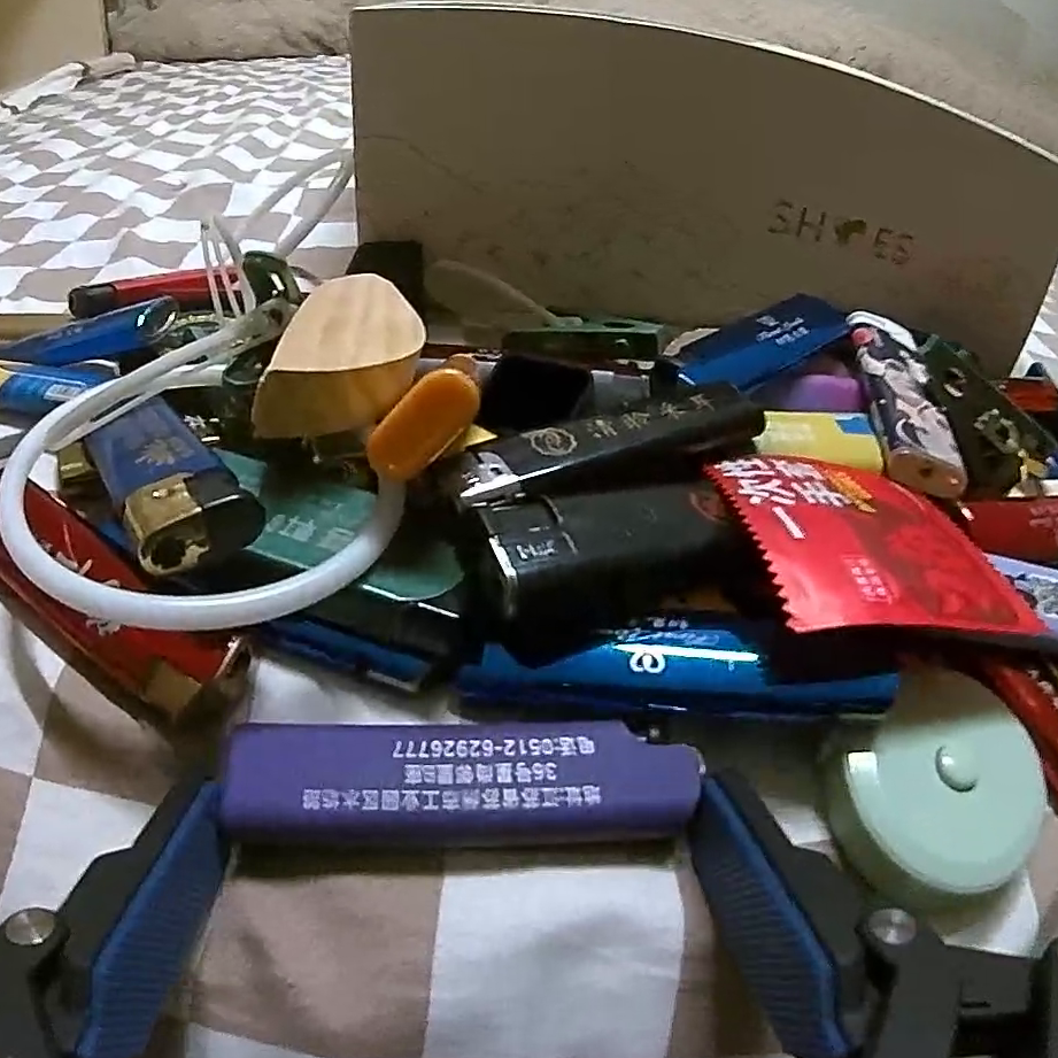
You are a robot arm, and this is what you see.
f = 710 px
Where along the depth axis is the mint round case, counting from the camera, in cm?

around 10 cm

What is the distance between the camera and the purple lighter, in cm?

around 11 cm

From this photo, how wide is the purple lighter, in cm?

around 2 cm

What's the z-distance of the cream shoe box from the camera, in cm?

around 20 cm

